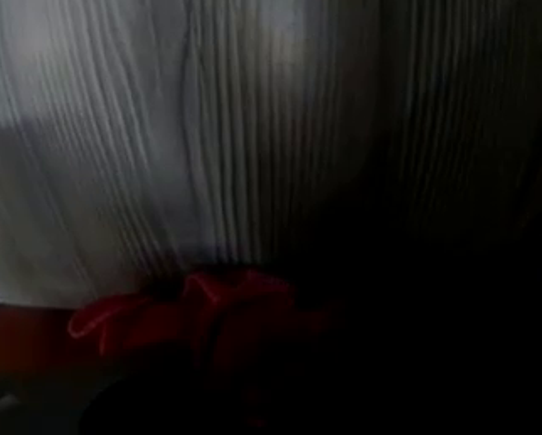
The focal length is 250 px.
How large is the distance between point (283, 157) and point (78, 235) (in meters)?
0.106

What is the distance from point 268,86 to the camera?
3.27 inches

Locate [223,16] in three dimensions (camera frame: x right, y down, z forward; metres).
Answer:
(-0.015, -0.065, 0.068)

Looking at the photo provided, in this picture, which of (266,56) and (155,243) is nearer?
(266,56)

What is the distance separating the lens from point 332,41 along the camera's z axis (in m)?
0.076

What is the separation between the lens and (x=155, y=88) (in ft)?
0.256

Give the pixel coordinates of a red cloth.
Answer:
(207, 316)

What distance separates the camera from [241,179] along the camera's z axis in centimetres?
10.3

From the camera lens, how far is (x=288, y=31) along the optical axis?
0.239ft

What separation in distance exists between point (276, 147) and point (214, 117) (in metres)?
0.027

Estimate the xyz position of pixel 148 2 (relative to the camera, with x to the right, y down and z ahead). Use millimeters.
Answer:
(-39, -69, 61)

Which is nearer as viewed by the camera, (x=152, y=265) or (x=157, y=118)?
(x=157, y=118)

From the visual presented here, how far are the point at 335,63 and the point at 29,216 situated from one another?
15.6cm

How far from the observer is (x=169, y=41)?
0.229ft

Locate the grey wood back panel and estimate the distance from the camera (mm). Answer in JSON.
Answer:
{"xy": [223, 54], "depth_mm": 75}

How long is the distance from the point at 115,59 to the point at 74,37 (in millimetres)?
18

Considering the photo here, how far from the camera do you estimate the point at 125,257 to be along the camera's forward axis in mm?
119

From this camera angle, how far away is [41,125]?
0.252 feet

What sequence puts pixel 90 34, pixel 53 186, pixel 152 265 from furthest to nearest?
1. pixel 152 265
2. pixel 53 186
3. pixel 90 34
